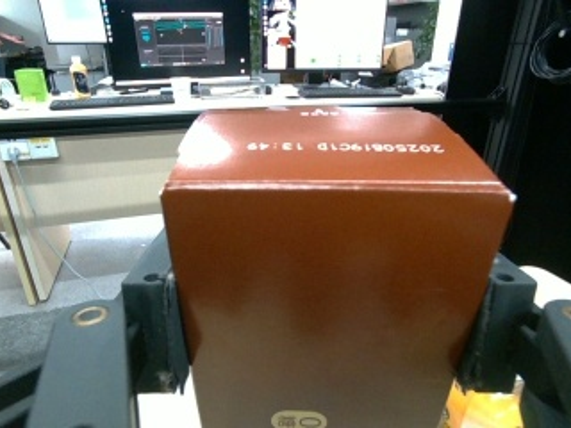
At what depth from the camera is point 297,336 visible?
0.220 ft

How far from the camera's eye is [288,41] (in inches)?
68.03

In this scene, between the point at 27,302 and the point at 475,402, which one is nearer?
the point at 475,402

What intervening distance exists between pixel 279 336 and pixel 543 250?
149.3 centimetres

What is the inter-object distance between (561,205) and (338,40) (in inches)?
45.20

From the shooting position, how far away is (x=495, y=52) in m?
1.19

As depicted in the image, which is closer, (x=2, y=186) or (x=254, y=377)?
(x=254, y=377)

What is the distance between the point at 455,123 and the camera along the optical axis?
1284 mm

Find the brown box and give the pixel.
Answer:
(329,295)

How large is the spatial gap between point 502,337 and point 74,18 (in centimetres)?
432.8

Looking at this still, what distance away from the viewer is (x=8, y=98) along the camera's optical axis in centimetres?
136.3

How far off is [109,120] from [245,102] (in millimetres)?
645

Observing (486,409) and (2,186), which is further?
(2,186)

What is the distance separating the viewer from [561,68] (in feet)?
3.60

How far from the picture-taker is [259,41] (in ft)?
5.67

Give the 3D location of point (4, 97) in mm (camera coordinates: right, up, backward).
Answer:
(-1009, 420, -1361)

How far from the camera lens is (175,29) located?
1.59 meters

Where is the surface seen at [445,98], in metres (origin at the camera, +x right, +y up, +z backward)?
(0.502, 0.362, -1.224)
